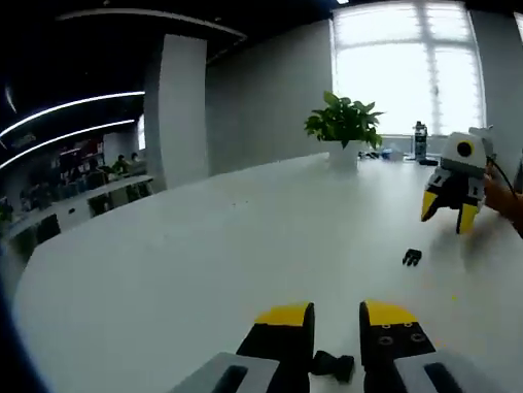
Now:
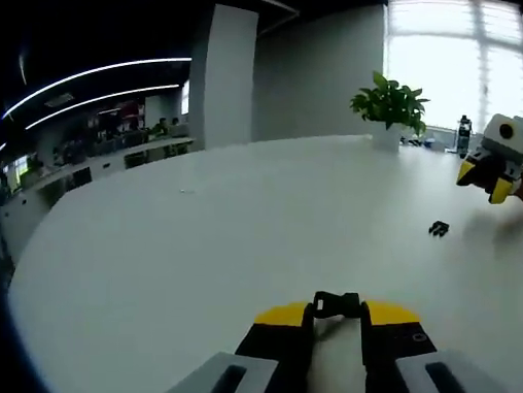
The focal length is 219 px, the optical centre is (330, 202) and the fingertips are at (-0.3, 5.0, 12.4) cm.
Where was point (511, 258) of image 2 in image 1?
[486, 263]
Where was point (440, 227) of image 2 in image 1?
[412, 256]
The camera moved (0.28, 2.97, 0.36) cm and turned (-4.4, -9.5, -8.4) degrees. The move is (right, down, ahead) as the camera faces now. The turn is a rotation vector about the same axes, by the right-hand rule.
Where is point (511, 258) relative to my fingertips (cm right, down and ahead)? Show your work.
Same point in image 1: (486, 263)
Lens distortion: too large to triangulate
Estimated depth ~ 18.8 cm
Right of the camera ~ 21.5 cm
Down from the camera ~ 6.6 cm
From the fingertips = (right, down, depth) - fingertips = (21.5, 6.6, 18.8) - (-0.3, 5.0, 12.4) = (21.8, 1.6, 6.4) cm
Between the fingers? no
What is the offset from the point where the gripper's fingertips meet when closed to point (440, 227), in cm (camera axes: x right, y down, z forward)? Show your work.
Same point in image 1: (412, 256)
Lens distortion: too large to triangulate
Estimated depth ~ 25.4 cm
Right of the camera ~ 14.0 cm
Down from the camera ~ 3.1 cm
From the fingertips = (right, down, depth) - fingertips = (14.0, 3.1, 25.4) - (-0.3, 5.0, 12.4) = (14.3, -1.9, 13.0) cm
Between the fingers? no
